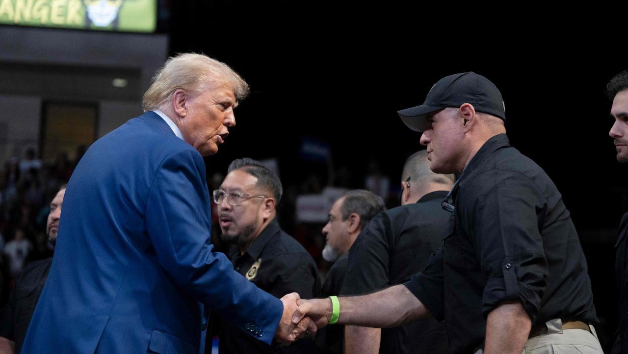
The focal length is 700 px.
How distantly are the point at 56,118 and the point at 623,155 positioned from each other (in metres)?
16.3

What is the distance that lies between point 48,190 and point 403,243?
10155 mm

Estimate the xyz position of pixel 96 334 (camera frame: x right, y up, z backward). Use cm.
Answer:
(-69, -50, -222)

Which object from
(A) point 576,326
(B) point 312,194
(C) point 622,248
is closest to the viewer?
(A) point 576,326

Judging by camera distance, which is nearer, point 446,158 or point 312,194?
point 446,158

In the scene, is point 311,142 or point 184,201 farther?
point 311,142

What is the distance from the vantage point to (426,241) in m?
3.51

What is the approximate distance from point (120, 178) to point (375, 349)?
5.73ft

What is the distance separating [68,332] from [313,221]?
8.56 m

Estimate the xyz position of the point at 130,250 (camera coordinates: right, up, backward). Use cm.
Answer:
(-61, -24, -233)

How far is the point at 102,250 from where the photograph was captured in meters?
2.32

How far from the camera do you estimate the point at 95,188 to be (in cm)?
239

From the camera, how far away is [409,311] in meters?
2.74

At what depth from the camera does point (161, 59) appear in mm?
15211

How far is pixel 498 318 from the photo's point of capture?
205 cm

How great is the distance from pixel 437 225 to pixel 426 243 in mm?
114

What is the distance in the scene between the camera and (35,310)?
2.37 metres

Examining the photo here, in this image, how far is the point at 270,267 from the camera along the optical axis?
3738mm

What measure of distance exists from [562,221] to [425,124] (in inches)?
25.6

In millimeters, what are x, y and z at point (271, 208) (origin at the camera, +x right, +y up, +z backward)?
(-259, -190, -4270)

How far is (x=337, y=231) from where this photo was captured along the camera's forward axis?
476 cm

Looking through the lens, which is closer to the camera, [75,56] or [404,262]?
[404,262]

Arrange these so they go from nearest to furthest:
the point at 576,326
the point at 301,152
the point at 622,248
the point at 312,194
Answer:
the point at 576,326 < the point at 622,248 < the point at 312,194 < the point at 301,152
